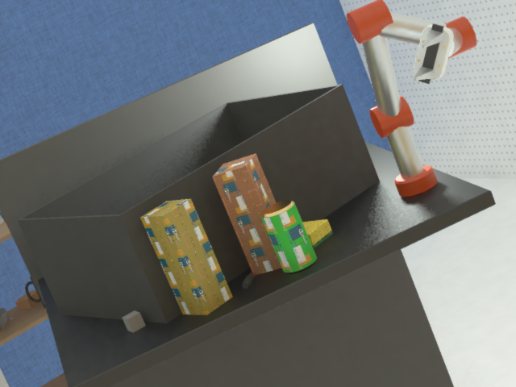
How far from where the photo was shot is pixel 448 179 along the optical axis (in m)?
2.446

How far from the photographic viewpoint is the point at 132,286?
91.37 inches

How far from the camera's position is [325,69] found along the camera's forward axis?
3031mm

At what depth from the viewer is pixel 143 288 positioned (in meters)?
2.294

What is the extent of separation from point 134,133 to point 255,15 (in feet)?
8.781

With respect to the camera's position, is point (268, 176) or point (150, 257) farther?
point (268, 176)

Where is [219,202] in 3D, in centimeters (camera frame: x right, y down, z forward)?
(-7.2, 1.8, 237.1)

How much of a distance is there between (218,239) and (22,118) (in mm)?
2783

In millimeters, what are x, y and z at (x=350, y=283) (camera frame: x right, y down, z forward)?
(231, 225, 3137)

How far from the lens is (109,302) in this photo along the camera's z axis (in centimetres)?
242.0

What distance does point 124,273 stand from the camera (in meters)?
2.321

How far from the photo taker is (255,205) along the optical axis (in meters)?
2.299

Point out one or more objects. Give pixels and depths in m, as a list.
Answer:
- block [134,321]: 2.313 m
- can [289,236]: 2.248 m

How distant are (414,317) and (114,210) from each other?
0.915m

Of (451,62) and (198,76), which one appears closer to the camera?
(198,76)

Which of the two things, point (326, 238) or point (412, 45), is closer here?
point (326, 238)

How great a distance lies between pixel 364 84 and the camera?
5841 millimetres

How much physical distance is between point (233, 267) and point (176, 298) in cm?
14.9
